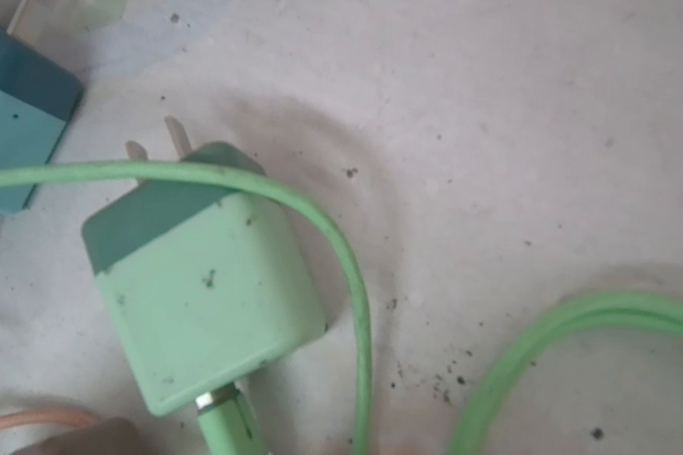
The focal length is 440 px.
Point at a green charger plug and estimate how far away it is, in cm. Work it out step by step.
Pixel: (201, 272)
Edge pixels: (133, 374), (318, 298)
Size in the image = sqrt((318 - 133)^2 + (374 - 298)^2) = 200 px
True size: about 4.2 cm
Distance = focal length * true size / size in the image = 440 * 4.2 / 200 = 9.2 cm
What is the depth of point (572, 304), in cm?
9.6
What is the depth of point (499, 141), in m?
0.11
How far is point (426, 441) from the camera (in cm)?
10.4
